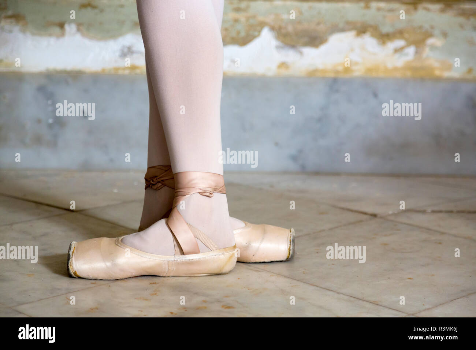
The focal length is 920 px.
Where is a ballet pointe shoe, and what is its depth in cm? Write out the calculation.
Location: (152, 264)
Edge pixels: (70, 275), (225, 191)
Apparent size = √((225 − 70)² + (275 − 191)²) = 176 px
Actual size ≈ 24.0 cm
Distance from the camera = focal length × actual size / apparent size = 920 × 24.0 / 176 = 125.5 cm
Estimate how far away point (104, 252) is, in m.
1.254
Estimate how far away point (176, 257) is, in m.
1.258
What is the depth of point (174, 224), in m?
1.256
